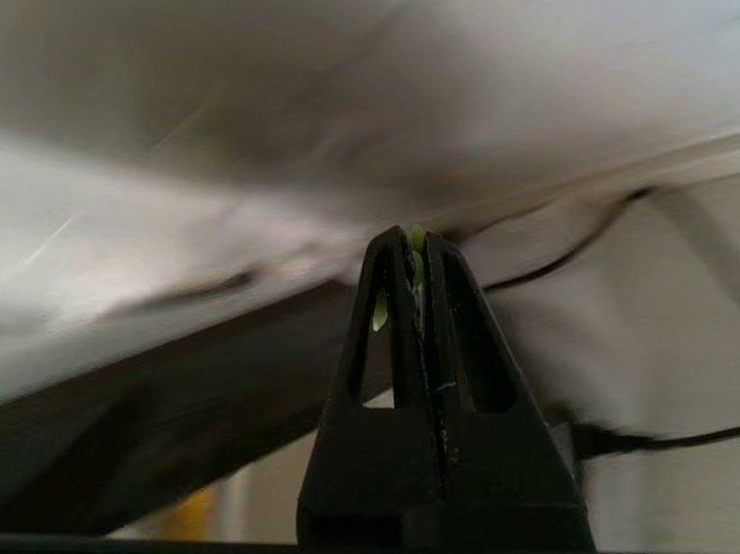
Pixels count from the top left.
Q1. How far into the scene is pixel <732, 531>, counting from the camera?
A1. 0.358 m.

Q2. What's the distance from my viewpoint to pixel <665, 466>?
A2. 0.391 m.

Q3. What is the distance between the camera and pixel <705, 490>?
A3. 0.372 m.

